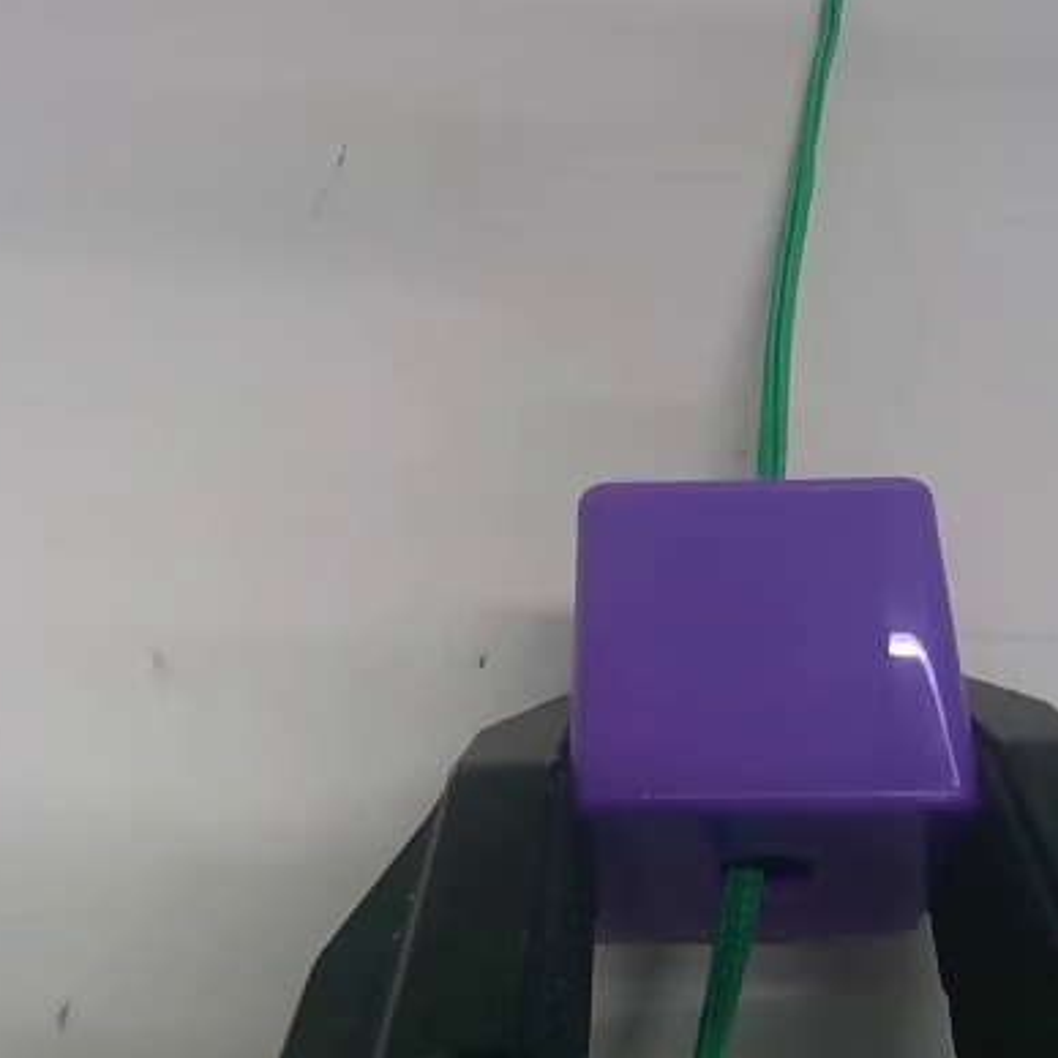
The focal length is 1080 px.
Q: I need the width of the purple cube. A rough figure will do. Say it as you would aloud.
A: one inch
